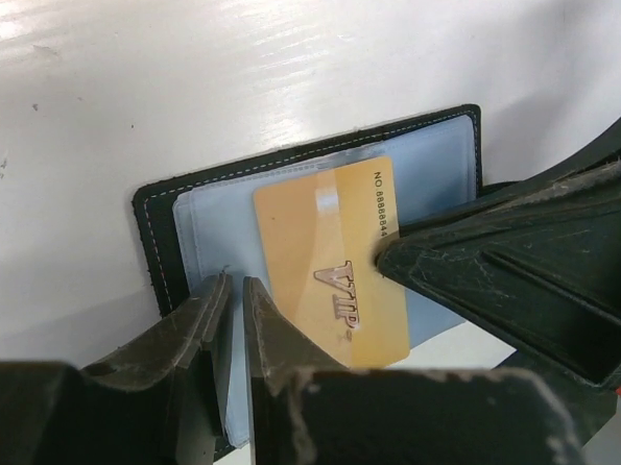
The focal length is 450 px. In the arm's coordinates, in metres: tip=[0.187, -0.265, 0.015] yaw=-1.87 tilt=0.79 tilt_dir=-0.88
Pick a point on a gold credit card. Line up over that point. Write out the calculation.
Gold credit card: pixel (327, 212)
Where the gripper would land: (223, 275)
Error right in the picture ≈ 0.037 m
Error up in the picture ≈ 0.020 m
Picture right, in the arm's axes = (cos(yaw), sin(yaw)) = (cos(-1.87), sin(-1.87)) = (-0.295, -0.956)
Picture up, in the arm's axes = (-sin(yaw), cos(yaw)) = (0.956, -0.295)
Move = error right × picture right + error up × picture up = 0.037 × (-0.295, -0.956) + 0.020 × (0.956, -0.295) = (0.008, -0.041) m
Target = tip + move = (0.187, -0.265) + (0.008, -0.041) = (0.195, -0.306) m
Length of the move = √(0.008² + (-0.041)²) = 0.042 m
Lined up already (within 0.02 m)? 0.042 ≥ 0.02, so no
